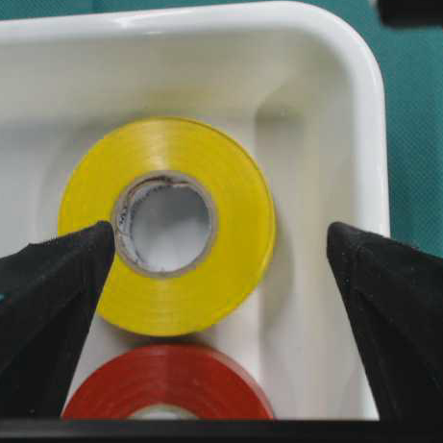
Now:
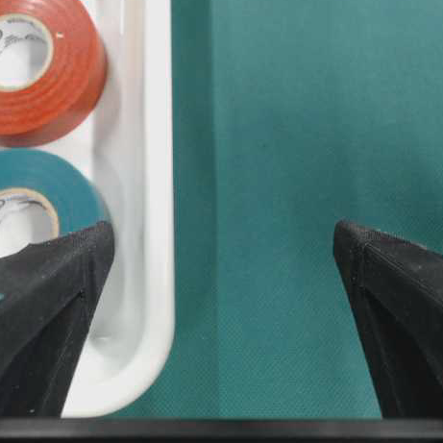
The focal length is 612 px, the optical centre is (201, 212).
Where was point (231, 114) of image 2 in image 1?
out of view
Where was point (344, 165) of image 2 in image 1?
out of view
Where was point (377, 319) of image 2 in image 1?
on the gripper
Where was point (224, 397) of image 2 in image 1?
out of view
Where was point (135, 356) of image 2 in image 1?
out of view
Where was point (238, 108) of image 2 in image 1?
out of view
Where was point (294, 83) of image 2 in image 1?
out of view
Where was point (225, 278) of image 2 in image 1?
out of view
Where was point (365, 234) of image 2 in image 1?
on the gripper
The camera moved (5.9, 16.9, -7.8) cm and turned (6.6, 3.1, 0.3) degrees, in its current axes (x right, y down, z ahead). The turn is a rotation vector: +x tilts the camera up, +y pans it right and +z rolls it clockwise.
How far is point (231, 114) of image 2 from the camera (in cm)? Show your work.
In image 1: out of view, so can't triangulate
Estimated depth ≈ 26.8 cm
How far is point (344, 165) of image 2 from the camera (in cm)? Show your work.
In image 1: out of view, so can't triangulate
Estimated depth ≈ 25.8 cm
